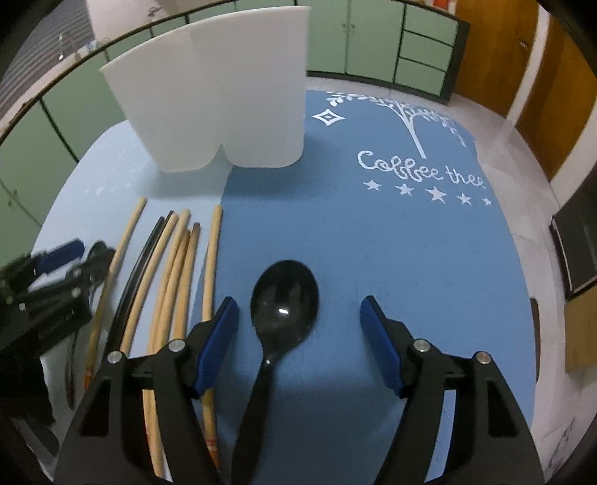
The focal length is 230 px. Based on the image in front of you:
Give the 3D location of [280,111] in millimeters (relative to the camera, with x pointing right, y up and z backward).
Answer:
(-12, 86, -130)

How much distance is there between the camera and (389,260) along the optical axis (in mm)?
133

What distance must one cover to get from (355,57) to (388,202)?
172.2 cm

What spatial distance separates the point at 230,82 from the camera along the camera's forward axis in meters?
0.107

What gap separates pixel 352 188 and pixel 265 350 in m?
0.123

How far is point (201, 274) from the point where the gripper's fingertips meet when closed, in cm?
6.5

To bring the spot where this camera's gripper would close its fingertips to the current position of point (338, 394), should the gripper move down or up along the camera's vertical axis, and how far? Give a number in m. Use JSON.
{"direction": "down", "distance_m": 0.041}

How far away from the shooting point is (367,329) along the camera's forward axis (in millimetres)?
103

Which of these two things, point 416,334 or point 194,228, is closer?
point 416,334

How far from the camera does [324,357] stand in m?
0.108

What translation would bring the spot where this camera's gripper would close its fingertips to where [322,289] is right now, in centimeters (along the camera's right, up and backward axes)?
(1.2, 1.1, 0.3)

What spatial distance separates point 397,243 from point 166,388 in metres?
0.144

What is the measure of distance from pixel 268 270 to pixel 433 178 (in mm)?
156

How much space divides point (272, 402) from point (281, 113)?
17.0 centimetres

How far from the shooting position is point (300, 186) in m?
0.164

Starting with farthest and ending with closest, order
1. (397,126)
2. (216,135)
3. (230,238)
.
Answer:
(397,126)
(216,135)
(230,238)

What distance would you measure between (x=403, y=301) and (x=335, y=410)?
72 mm

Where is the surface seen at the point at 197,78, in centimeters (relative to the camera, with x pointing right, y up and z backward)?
(-6.4, 10.4, -10.5)

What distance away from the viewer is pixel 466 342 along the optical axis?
104mm

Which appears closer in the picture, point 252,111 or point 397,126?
point 252,111

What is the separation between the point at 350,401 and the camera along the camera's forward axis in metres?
0.096

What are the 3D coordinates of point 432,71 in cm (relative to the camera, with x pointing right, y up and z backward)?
(95.6, 123.9, -107.8)

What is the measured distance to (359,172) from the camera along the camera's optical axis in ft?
0.556

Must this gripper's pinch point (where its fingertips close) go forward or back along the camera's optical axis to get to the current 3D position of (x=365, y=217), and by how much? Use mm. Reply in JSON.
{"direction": "forward", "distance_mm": 20}

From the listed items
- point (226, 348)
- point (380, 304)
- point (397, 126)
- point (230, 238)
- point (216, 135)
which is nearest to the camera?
point (226, 348)

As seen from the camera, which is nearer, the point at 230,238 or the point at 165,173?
the point at 230,238

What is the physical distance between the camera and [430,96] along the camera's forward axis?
1.260 metres
